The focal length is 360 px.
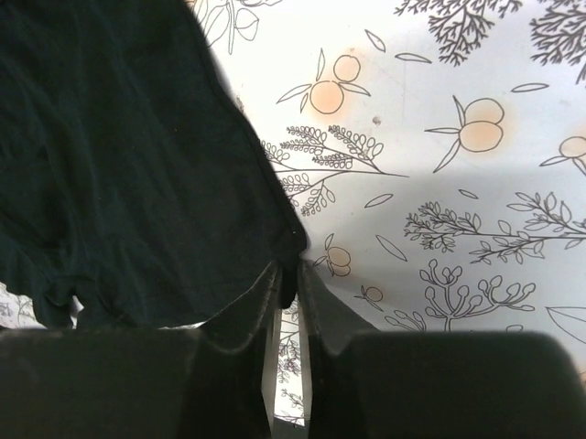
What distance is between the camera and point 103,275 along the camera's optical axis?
0.207 meters

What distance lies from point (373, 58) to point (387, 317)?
3.77 inches

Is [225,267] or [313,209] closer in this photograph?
[313,209]

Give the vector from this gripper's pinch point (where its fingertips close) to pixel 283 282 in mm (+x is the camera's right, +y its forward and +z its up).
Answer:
(-3, 2, -5)

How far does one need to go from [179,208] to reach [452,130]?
0.115 metres

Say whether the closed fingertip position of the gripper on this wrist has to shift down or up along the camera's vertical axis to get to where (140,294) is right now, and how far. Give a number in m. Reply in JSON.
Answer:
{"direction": "down", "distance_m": 0.019}

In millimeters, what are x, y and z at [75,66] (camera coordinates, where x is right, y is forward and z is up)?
(-93, 152, 67)

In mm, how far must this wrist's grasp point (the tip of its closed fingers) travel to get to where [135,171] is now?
85

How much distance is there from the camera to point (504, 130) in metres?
0.098

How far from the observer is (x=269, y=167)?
139 millimetres

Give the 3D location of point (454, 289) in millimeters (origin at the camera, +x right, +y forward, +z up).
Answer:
(56, 125, -23)

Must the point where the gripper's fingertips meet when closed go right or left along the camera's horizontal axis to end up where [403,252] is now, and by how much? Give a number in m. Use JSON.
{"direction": "right", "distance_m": 0.041}

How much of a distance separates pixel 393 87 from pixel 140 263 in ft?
0.494

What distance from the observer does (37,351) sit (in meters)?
0.033

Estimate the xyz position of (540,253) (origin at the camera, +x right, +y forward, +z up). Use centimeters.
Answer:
(7.5, 10.7, -0.9)

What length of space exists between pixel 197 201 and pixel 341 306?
0.282ft

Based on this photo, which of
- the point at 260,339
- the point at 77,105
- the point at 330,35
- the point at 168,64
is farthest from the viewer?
the point at 77,105

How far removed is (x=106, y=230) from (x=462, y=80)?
7.01 inches

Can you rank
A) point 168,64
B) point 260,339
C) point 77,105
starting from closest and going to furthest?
point 260,339
point 168,64
point 77,105

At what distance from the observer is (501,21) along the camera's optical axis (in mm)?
88

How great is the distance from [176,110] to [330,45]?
0.214 ft

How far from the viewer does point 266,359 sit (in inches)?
3.59

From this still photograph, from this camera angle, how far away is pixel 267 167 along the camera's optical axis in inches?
5.44

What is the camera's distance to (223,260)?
16.3 centimetres

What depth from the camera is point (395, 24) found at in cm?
9.9

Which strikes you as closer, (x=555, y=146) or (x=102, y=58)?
(x=555, y=146)
